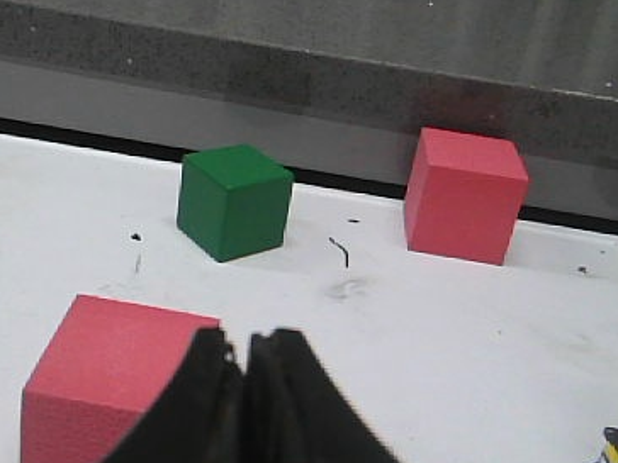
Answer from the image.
depth to the pink cube at column 469, row 178	19.4 inches
width of the pink cube at column 469, row 178 in scene	2.7 inches
